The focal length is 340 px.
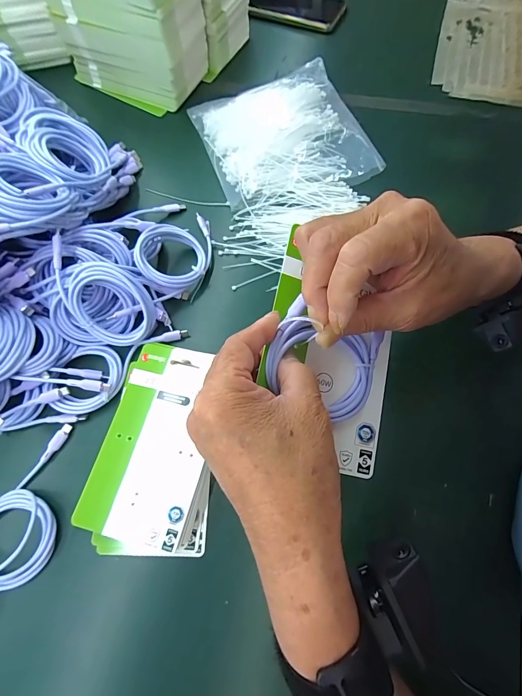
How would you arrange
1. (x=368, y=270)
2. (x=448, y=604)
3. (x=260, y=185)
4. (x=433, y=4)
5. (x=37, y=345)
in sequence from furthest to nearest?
(x=433, y=4), (x=260, y=185), (x=37, y=345), (x=448, y=604), (x=368, y=270)

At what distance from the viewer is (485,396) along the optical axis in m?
0.337

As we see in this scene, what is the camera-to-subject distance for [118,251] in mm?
380

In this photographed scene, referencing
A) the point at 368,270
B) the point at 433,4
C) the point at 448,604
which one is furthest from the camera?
the point at 433,4

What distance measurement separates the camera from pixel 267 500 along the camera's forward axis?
163 mm

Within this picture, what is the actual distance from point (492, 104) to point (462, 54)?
0.112 metres

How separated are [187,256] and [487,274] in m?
0.328

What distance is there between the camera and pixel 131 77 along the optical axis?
20.19 inches

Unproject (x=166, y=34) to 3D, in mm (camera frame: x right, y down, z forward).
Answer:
(-114, -383, 444)

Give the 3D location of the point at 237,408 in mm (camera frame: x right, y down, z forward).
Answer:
(-11, 32, 175)

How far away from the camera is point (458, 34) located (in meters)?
0.525

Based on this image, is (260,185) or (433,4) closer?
(260,185)

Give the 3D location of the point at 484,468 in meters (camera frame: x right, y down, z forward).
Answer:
(0.226, 0.122, 0.321)

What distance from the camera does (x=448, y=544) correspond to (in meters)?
0.295

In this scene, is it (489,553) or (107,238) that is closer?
(489,553)

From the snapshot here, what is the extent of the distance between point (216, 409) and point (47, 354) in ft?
0.878

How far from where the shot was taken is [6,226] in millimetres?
309

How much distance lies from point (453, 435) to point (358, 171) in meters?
0.335

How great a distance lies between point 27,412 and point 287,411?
29.3 centimetres

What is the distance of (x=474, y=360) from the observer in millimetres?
342

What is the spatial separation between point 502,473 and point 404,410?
107 millimetres

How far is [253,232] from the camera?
42.1cm

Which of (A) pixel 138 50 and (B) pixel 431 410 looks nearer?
(B) pixel 431 410
